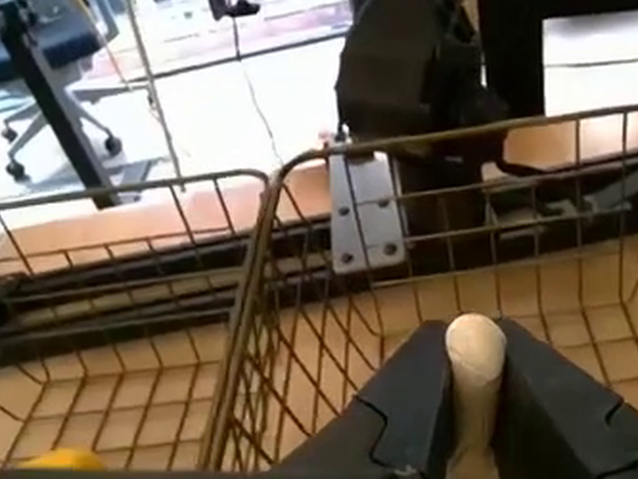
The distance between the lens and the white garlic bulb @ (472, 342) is 89 mm.
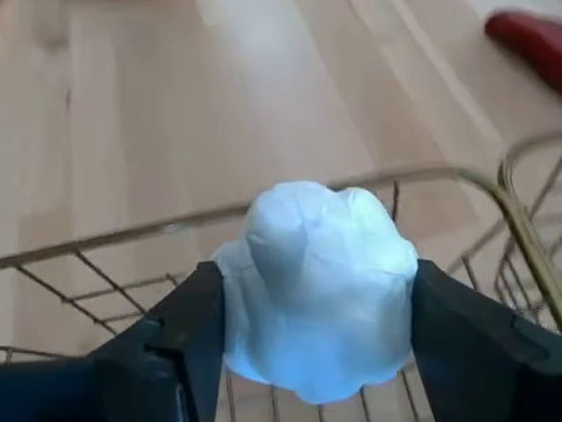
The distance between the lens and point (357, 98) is 336 mm.
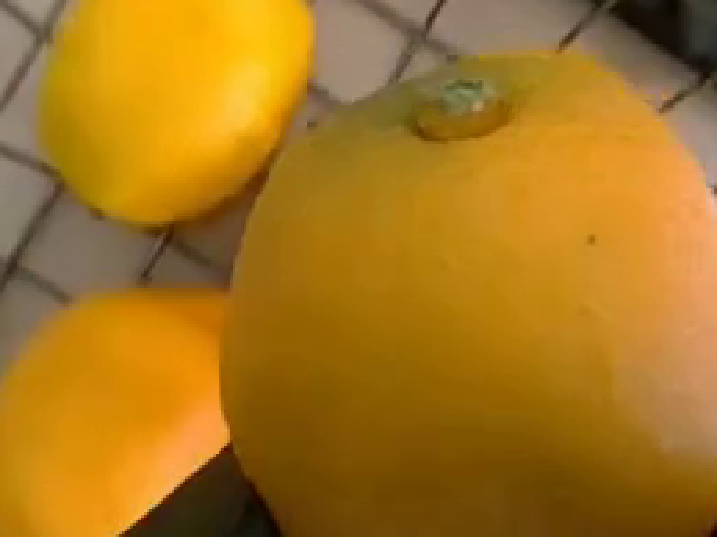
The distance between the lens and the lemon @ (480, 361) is 77 mm.
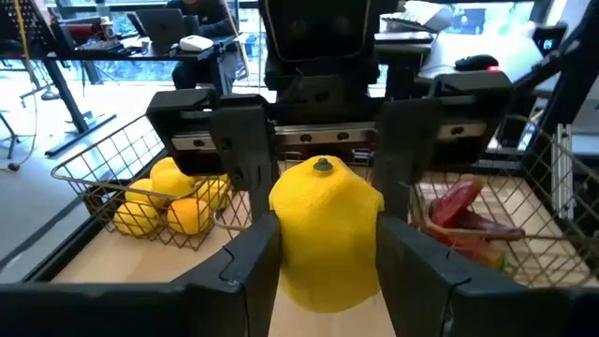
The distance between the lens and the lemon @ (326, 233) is 94 mm.
